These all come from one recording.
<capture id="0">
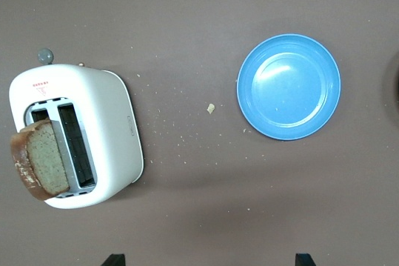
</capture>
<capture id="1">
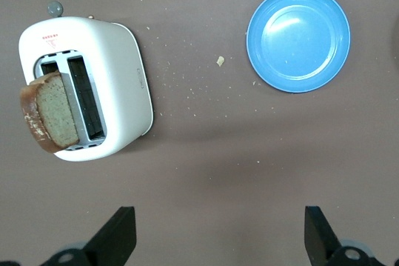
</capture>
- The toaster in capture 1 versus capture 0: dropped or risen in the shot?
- risen
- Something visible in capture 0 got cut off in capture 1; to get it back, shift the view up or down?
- up
